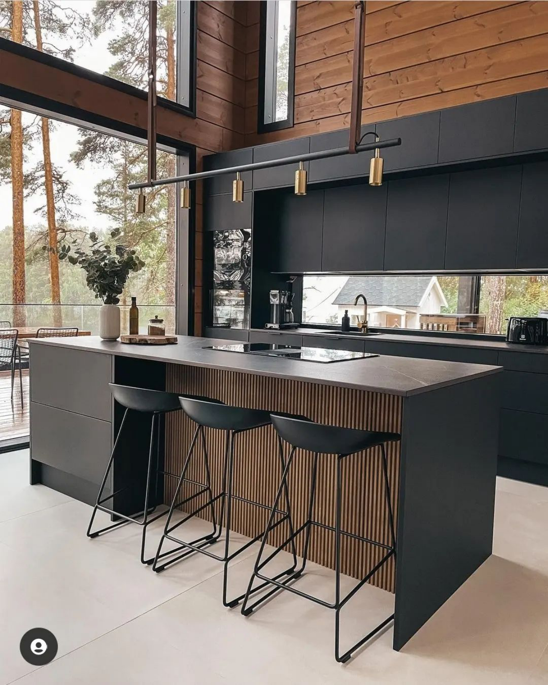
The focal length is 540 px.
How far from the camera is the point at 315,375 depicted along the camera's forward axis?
2.12 m

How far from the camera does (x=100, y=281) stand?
3.30m

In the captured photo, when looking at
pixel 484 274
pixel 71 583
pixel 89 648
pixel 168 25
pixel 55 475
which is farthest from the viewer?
pixel 168 25

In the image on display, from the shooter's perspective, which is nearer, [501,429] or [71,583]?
[71,583]

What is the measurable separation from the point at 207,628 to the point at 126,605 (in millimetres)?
357

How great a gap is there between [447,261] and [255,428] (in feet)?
7.92

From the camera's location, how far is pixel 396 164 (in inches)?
163

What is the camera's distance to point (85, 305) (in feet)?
15.0

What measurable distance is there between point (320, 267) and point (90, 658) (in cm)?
383

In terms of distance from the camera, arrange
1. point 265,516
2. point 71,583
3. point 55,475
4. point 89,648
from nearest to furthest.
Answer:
point 89,648 < point 71,583 < point 265,516 < point 55,475

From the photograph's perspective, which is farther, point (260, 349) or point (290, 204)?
point (290, 204)

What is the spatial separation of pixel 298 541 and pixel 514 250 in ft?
8.87

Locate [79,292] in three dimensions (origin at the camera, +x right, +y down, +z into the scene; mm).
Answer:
(-1646, -423, 4535)

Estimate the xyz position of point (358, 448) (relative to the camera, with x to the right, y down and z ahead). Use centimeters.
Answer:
(30, 38, 191)

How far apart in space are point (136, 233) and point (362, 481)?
3.66 meters

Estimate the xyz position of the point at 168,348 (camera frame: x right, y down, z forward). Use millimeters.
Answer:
(-599, 32, 3041)

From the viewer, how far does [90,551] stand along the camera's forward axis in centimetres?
257

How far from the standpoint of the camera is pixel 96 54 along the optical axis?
4410 mm

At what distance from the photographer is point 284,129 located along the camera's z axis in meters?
5.49

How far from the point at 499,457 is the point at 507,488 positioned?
0.29 meters

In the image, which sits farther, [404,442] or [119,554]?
[119,554]

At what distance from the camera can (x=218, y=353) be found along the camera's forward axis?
2.81 metres

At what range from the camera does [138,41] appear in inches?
188
